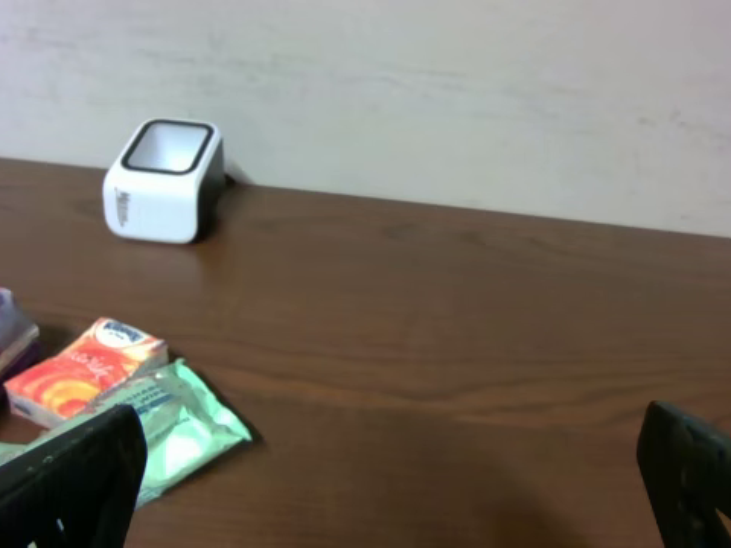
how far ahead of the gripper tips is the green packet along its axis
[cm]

12.1 cm

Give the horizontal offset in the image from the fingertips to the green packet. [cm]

9.7 cm left

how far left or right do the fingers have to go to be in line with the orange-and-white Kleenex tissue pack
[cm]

16.4 cm left

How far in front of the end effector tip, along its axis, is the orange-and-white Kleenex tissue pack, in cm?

17.9 cm

